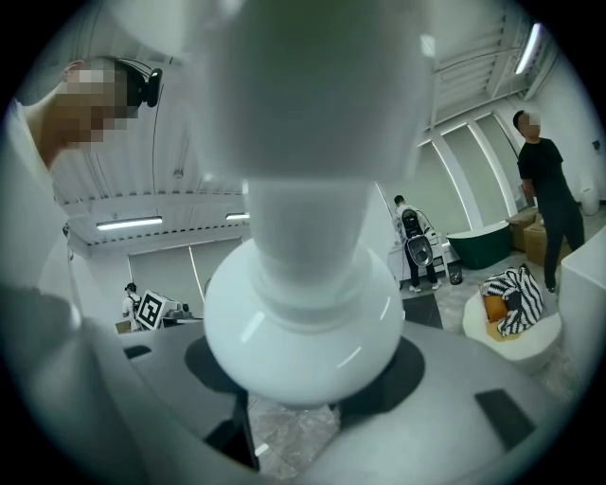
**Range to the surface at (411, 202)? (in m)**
The surface at (411, 202) sits about 2.53 meters away.

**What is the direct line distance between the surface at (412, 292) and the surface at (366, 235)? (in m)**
approx 1.60 meters

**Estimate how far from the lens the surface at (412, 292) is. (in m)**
Maybe 2.02 meters.

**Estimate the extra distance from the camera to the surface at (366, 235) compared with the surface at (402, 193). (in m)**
About 0.59 meters.

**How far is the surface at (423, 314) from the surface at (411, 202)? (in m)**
I get 2.85 meters.

